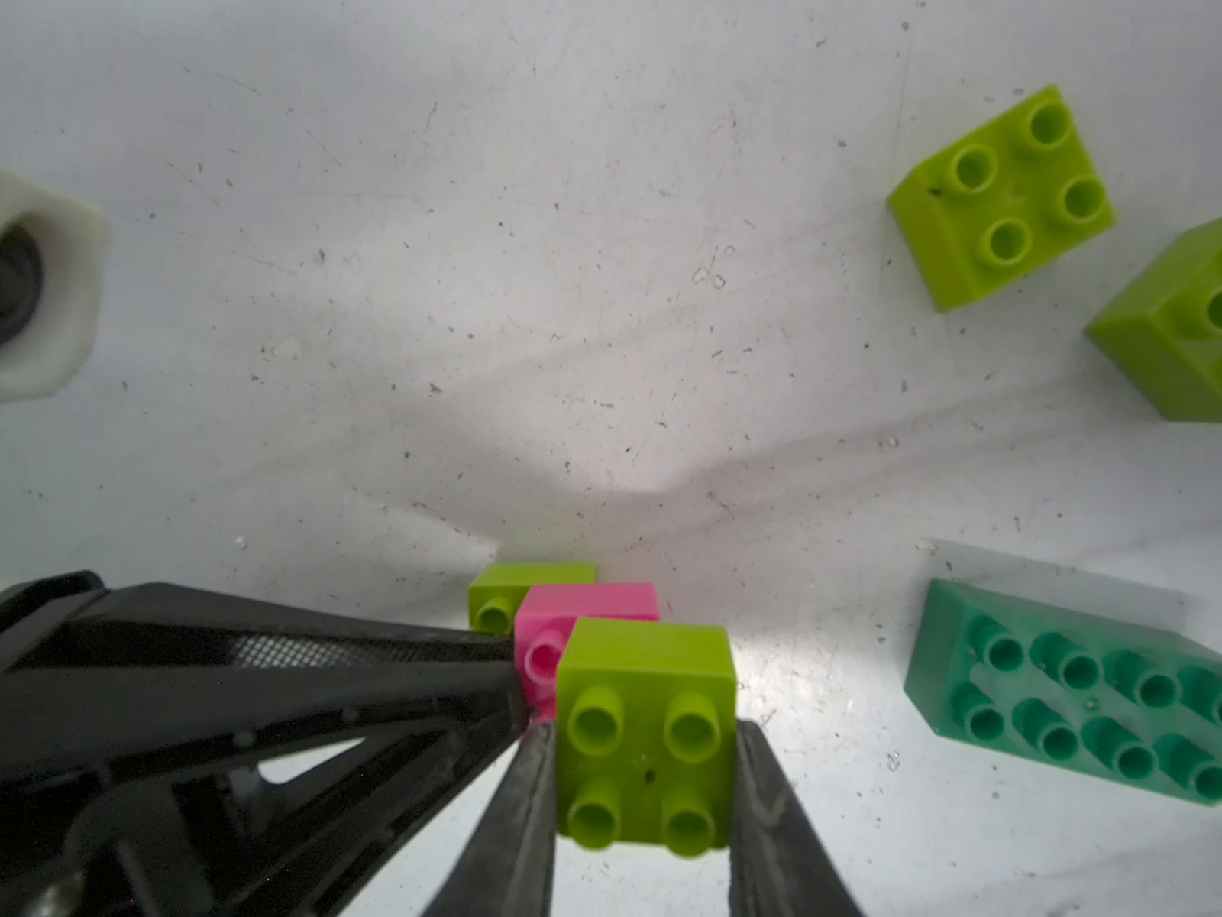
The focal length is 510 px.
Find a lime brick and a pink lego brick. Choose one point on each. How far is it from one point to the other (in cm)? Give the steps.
Lime brick: pixel (1004, 199), depth: about 11.3 cm
Pink lego brick: pixel (556, 606), depth: about 11.5 cm
Offset across the image: about 13.0 cm
Depth offset = 11.5 - 11.3 = 0.2 cm
Distance = sqrt(offset across the image^2 + depth offset^2) = sqrt(13.0^2 + 0.2^2) = 13.0 cm
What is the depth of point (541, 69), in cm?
14.0
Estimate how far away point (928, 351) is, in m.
0.134
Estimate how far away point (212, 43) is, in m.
0.151
